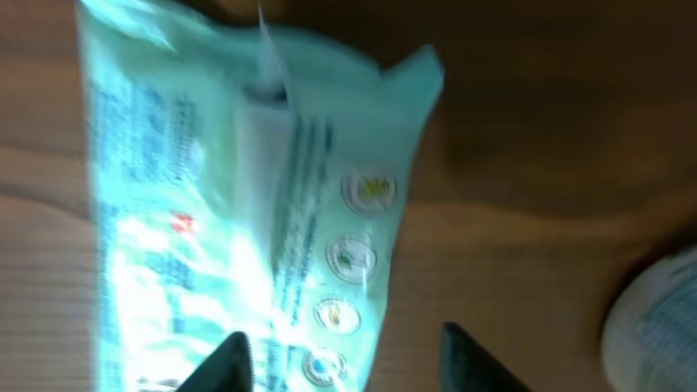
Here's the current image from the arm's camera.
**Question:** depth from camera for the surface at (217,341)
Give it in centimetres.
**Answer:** 13.7 centimetres

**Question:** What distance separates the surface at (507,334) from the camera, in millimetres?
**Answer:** 153 millimetres

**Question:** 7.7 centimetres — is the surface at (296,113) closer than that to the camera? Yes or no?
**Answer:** No

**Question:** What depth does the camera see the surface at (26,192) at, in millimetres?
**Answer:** 121 millimetres

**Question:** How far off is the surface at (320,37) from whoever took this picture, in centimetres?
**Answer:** 11.6 centimetres

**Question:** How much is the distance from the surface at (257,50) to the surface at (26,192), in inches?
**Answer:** 3.0 inches

